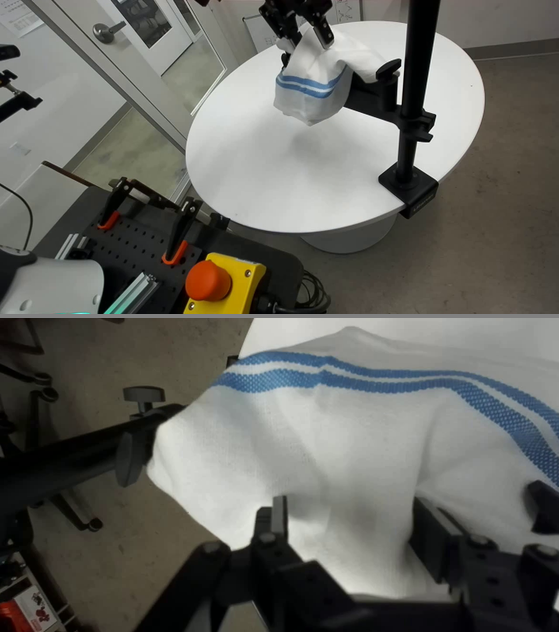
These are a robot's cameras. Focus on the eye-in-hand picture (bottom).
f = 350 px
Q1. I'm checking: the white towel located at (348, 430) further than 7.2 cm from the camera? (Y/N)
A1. Y

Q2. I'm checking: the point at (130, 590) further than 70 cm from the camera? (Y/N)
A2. Y

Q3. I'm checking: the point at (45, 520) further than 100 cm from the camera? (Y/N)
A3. Y

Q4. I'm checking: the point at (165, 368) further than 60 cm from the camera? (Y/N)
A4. Y

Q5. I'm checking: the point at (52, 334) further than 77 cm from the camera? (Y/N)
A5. Y

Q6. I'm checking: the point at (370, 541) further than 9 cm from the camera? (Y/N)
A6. Y

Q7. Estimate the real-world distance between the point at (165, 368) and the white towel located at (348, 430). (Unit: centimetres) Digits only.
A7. 137

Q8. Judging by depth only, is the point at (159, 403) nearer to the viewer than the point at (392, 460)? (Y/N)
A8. N

